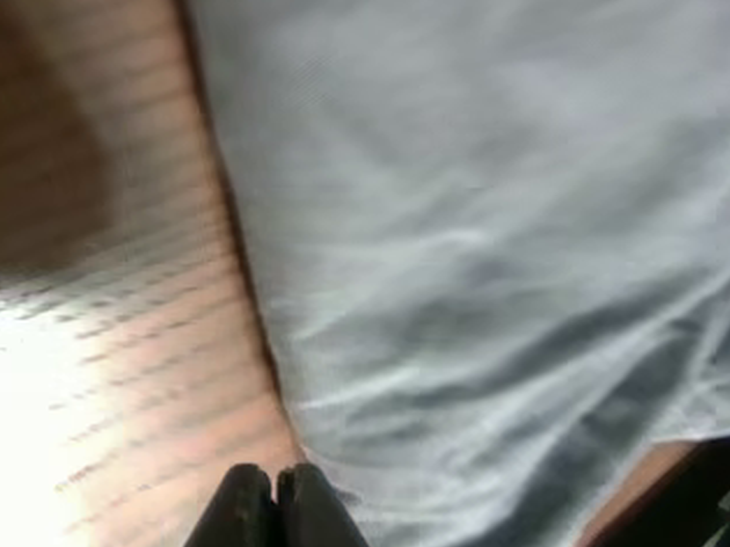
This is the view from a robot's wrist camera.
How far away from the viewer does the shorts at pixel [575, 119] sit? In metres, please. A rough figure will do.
0.16
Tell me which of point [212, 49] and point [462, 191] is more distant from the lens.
point [462, 191]
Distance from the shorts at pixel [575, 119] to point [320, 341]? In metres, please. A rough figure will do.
0.07
